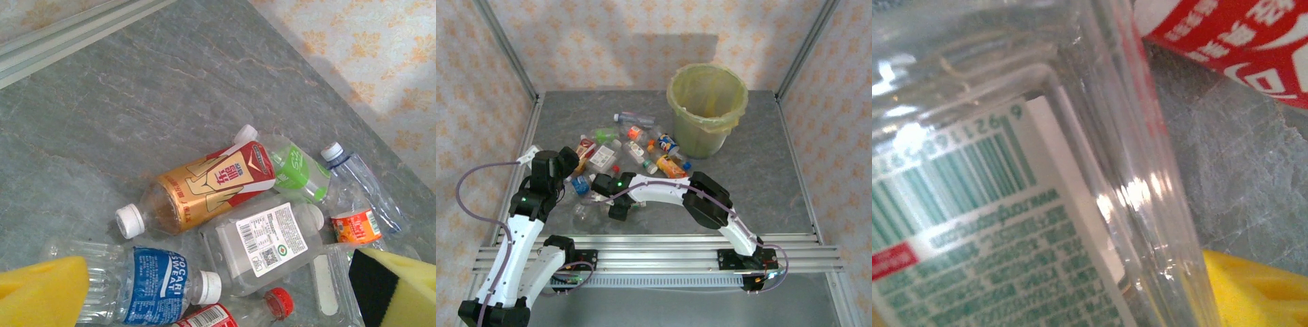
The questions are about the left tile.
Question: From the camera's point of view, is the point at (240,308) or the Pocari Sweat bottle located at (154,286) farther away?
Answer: the point at (240,308)

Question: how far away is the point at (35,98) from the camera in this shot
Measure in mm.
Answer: approximately 290 mm

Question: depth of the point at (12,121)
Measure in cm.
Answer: approximately 27.1 cm

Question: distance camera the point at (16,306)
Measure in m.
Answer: approximately 0.065 m

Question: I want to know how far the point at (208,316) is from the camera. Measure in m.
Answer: approximately 0.243 m

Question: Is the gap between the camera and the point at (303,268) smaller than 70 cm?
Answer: yep

